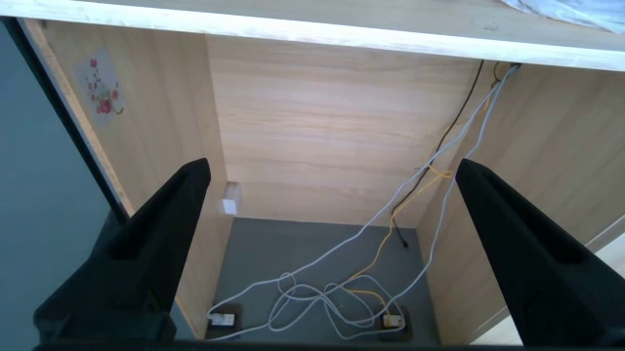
more distant of the point at <303, 103> / the point at <510, 153> ... point at <303, 103>
the point at <324, 167> camera range (centimetres) ... 110
the point at <454, 312> / the point at <562, 77> distance (centimetres) ... 70
sensor-to-point at <562, 77> distance (centimetres) ... 67
the point at <445, 110> camera depth (centimetres) ... 94
distance camera to the point at <343, 293> (centimetres) ... 115
